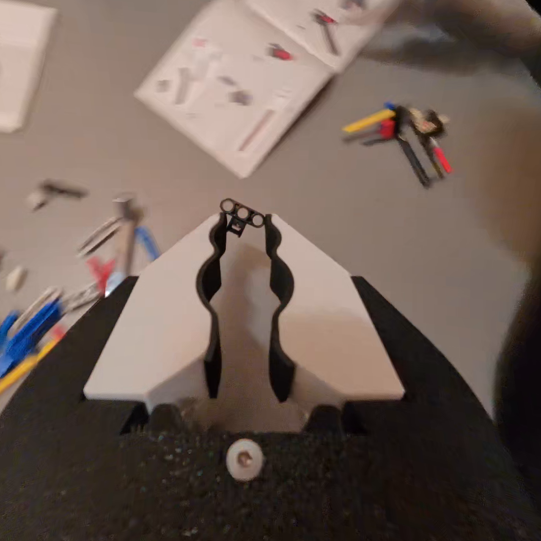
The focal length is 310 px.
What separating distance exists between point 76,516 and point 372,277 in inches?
8.42

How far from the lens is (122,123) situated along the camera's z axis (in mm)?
205

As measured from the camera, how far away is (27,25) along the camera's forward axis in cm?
19.8

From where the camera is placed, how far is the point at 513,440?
0.22 m

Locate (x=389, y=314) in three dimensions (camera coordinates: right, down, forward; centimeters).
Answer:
(3.2, 1.1, 8.7)

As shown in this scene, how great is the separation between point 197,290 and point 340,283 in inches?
1.71

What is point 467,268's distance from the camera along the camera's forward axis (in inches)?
9.84

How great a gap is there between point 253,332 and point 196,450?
15.0 centimetres

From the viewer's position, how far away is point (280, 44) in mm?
225

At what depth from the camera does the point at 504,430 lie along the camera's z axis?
22.9 cm

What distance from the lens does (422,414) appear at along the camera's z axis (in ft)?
0.21

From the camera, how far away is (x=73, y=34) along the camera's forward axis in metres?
0.21

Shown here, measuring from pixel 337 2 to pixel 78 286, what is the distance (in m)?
0.33

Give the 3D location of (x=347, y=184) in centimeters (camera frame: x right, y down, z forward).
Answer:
(5.9, -6.9, 24.0)

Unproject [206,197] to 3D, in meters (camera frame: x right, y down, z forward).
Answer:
(-0.046, -0.053, 0.211)

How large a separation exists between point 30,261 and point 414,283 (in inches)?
10.28

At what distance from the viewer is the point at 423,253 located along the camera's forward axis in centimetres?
24.4
